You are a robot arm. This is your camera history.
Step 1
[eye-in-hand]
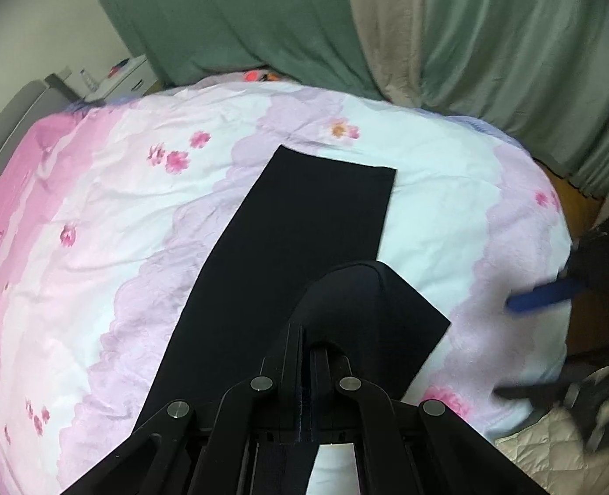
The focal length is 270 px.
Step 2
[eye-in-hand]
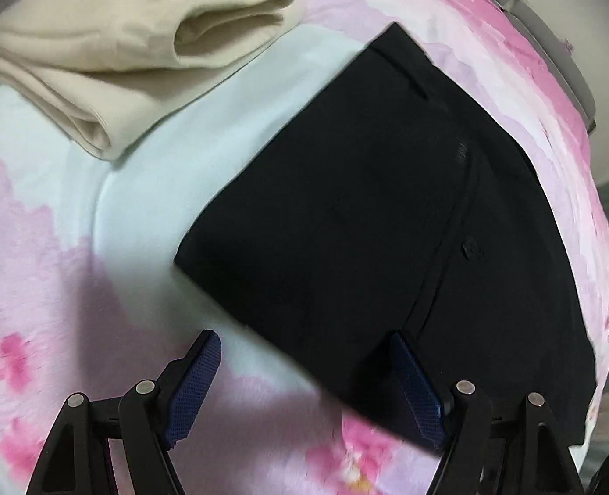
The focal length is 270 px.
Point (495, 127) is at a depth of 173 millimeters.
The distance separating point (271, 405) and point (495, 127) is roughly 263 millimeters.
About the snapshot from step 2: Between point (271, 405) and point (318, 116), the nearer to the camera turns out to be point (271, 405).
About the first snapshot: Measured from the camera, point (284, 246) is 308 millimeters away.
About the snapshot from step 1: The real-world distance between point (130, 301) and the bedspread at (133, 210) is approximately 142 millimeters.
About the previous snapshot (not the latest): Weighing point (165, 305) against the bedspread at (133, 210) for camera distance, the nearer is point (165, 305).
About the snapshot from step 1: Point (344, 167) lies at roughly 353 millimeters from the camera.
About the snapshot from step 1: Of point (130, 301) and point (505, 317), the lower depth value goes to point (505, 317).
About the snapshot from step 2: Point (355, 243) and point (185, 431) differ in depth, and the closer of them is point (185, 431).
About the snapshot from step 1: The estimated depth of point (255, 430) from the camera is 59 millimeters.
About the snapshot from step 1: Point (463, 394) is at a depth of 215 millimeters.
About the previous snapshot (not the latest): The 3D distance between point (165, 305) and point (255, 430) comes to 277 millimeters.
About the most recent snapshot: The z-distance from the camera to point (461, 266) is 136 millimeters.
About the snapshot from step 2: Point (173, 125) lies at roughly 124 millimeters from the camera.
